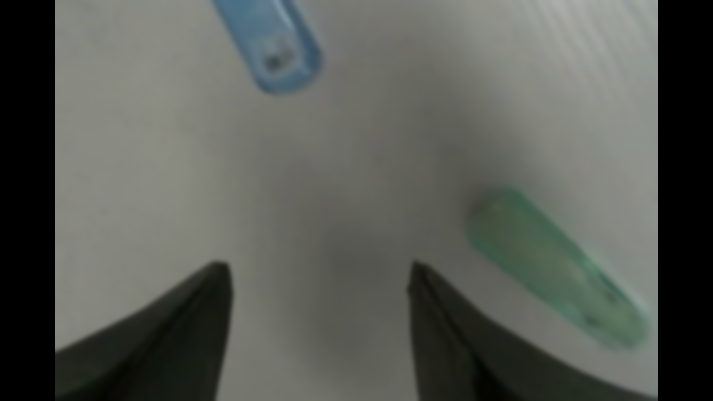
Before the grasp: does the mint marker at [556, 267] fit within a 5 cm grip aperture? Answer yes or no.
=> Yes.
